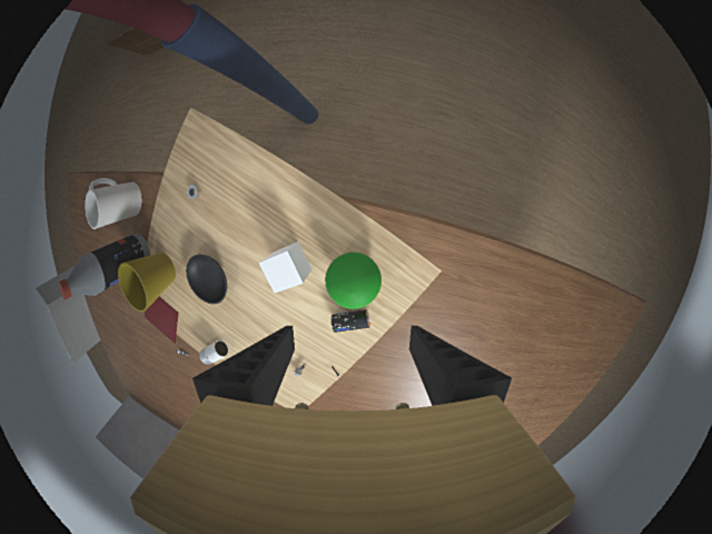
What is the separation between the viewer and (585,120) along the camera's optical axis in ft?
2.443

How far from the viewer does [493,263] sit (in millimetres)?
294

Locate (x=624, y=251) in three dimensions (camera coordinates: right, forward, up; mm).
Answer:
(1947, 966, 109)

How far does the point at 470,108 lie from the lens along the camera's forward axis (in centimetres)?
86.1

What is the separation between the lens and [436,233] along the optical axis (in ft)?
0.946

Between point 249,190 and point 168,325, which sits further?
point 168,325

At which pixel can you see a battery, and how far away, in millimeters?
[350, 320], 317 millimeters

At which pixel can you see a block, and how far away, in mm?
(286, 267), 276 mm

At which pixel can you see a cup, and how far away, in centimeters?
(150,276), 28.1 centimeters

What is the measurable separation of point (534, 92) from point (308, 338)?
1458 mm

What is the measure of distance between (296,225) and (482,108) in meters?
1.102

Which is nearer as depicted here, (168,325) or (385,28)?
(168,325)

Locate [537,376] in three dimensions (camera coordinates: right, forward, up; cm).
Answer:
(37.7, 36.6, -22.7)

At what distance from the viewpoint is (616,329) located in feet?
1.027

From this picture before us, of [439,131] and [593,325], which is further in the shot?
[439,131]

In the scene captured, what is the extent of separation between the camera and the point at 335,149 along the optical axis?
0.998 metres

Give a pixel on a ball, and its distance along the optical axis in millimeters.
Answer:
[353, 280], 251 millimeters

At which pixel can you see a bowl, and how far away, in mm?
(206,278), 340 mm

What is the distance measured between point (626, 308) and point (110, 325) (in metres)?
1.385

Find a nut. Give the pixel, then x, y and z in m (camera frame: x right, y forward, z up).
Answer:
(191, 191), at (-0.243, 0.290, 0.111)

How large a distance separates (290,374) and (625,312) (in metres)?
0.748

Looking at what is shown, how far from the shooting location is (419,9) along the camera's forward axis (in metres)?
0.672

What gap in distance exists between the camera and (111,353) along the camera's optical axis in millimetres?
522
